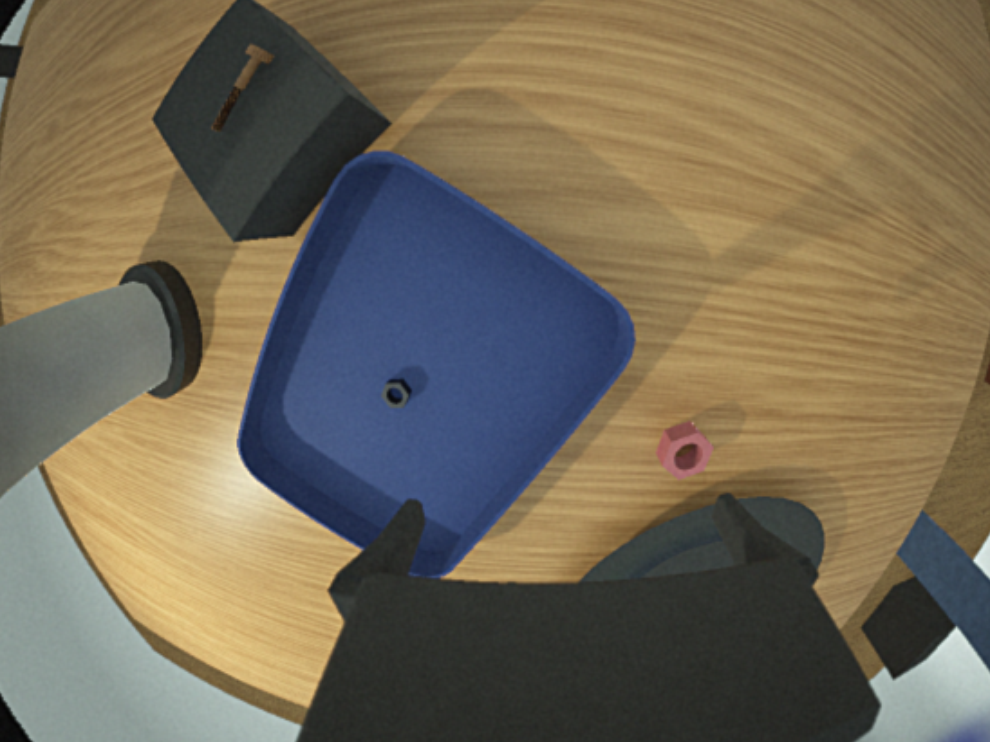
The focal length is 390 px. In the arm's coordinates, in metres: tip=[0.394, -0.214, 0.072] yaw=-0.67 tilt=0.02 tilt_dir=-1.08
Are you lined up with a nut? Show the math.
Nut: at (691, 457)
Spot straight below the gripper: (560, 421)
Offset right in the image ≈ 0.072 m
Offset up in the image ≈ -0.022 m
Image right, in the arm's axes = (cos(yaw), sin(yaw)) = (cos(-0.67), sin(-0.67)) = (0.784, -0.621)
Image up, in the arm's axes = (-sin(yaw), cos(yaw)) = (0.621, 0.784)
Move = offset right × image right + offset up × image up = 0.072 × (0.784, -0.621) + (-0.022) × (0.621, 0.784) = (0.043, -0.062) m
New position = tip + move = (0.394, -0.214) + (0.043, -0.062) = (0.437, -0.276) m
Length of the move = √(0.043² + (-0.062)²) = 0.075 m
Lined up (within 0.02 m)? 0.075 ≥ 0.02, so no
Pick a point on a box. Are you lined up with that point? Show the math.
Box: at (266, 125)
Spot straight below the gripper: (560, 421)
Offset right in the image ≈ -0.115 m
Offset up in the image ≈ 0.145 m
Image right, in the arm's axes = (cos(yaw), sin(yaw)) = (cos(-0.67), sin(-0.67)) = (0.784, -0.621)
Image up, in the arm's axes = (-sin(yaw), cos(yaw)) = (0.621, 0.784)
Move = offset right × image right + offset up × image up = -0.115 × (0.784, -0.621) + 0.145 × (0.621, 0.784) = (0.000, 0.185) m
New position = tip + move = (0.394, -0.214) + (0.000, 0.185) = (0.394, -0.029) m
Length of the move = √(0.000² + 0.185²) = 0.185 m
Lined up (within 0.02 m)? 0.185 ≥ 0.02, so no
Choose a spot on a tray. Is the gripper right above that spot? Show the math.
Tray: at (438, 331)
Spot straight below the gripper: (560, 421)
Offset right in the image ≈ -0.058 m
Offset up in the image ≈ 0.049 m
Image right, in the arm's axes = (cos(yaw), sin(yaw)) = (cos(-0.67), sin(-0.67)) = (0.784, -0.621)
Image up, in the arm's axes = (-sin(yaw), cos(yaw)) = (0.621, 0.784)
Move = offset right × image right + offset up × image up = -0.058 × (0.784, -0.621) + 0.049 × (0.621, 0.784) = (-0.015, 0.074) m
New position = tip + move = (0.394, -0.214) + (-0.015, 0.074) = (0.379, -0.140) m
Length of the move = √((-0.015)² + 0.074²) = 0.076 m
Lined up (within 0.02 m)? 0.076 ≥ 0.02, so no
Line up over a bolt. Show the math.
Bolt: at (242, 83)
Spot straight below the gripper: (560, 421)
Offset right in the image ≈ -0.123 m
Offset up in the image ≈ 0.164 m
Image right, in the arm's axes = (cos(yaw), sin(yaw)) = (cos(-0.67), sin(-0.67)) = (0.784, -0.621)
Image up, in the arm's axes = (-sin(yaw), cos(yaw)) = (0.621, 0.784)
Move = offset right × image right + offset up × image up = -0.123 × (0.784, -0.621) + 0.164 × (0.621, 0.784) = (0.005, 0.205) m
New position = tip + move = (0.394, -0.214) + (0.005, 0.205) = (0.399, -0.009) m
Length of the move = √(0.005² + 0.205²) = 0.205 m
Lined up to begin with (within 0.02 m)? 0.205 ≥ 0.02, so no
